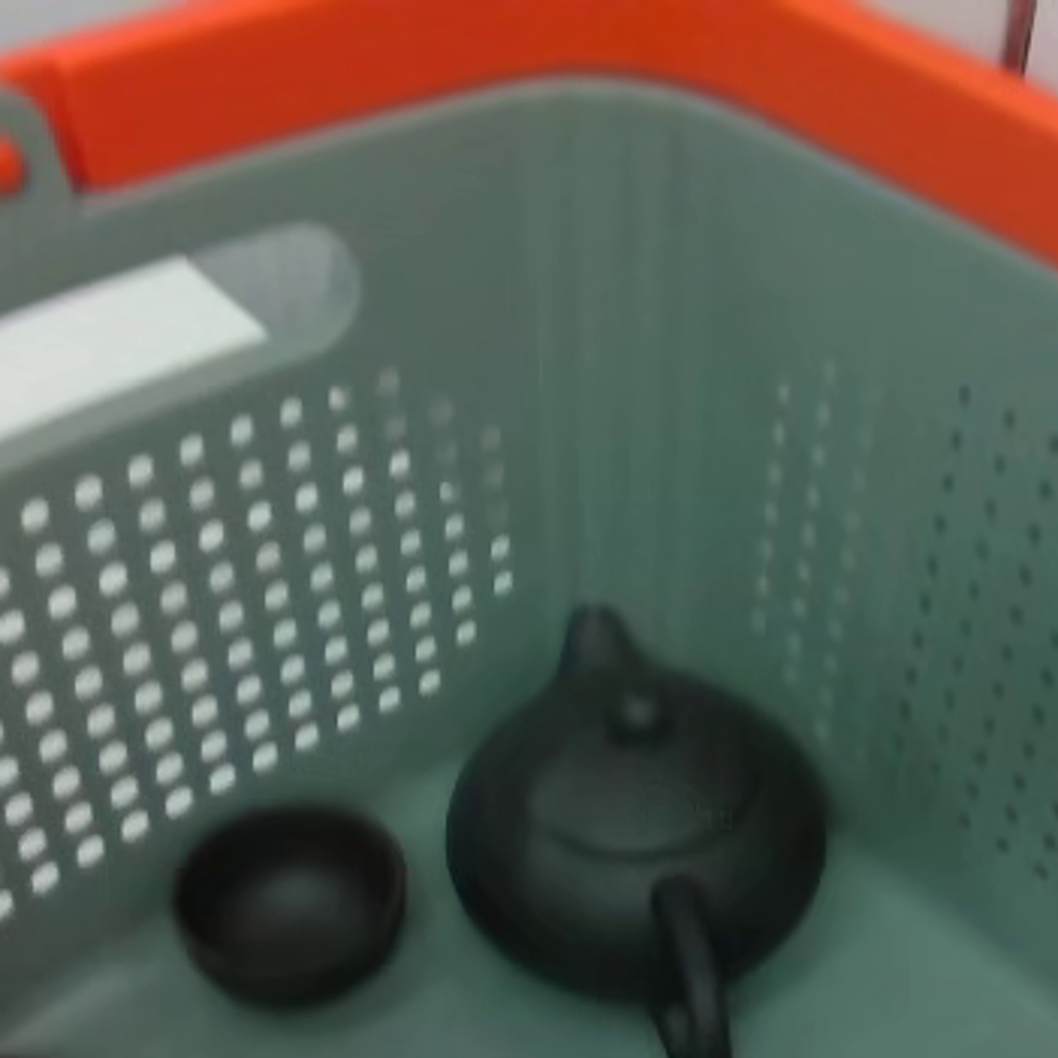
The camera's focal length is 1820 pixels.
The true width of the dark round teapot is 8 centimeters.
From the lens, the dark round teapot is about 37 centimeters away.
